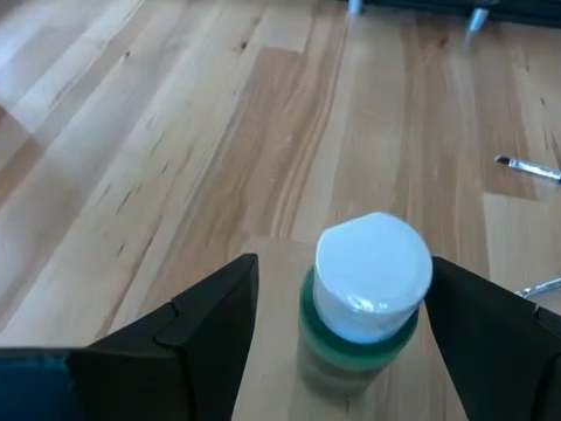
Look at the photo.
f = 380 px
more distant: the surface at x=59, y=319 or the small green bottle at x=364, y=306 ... The surface at x=59, y=319.
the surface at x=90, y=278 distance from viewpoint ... 7.6 inches.
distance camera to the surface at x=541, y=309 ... 2.7 inches.
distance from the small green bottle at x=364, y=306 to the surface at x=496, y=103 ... 9.8 inches.
